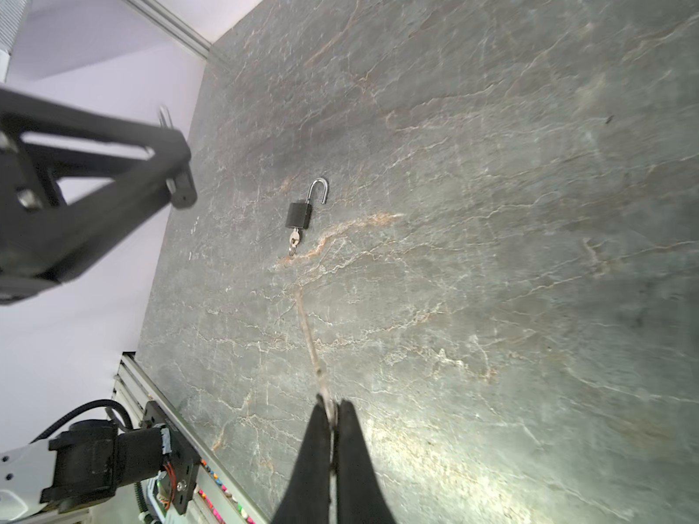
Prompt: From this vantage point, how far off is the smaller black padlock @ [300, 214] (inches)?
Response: 13.4 inches

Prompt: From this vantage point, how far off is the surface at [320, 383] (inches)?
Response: 11.3 inches

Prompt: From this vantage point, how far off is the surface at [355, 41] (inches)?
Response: 13.7 inches

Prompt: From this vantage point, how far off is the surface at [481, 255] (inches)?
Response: 8.7 inches

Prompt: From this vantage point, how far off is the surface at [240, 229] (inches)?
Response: 17.2 inches

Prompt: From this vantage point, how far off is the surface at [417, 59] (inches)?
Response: 11.3 inches

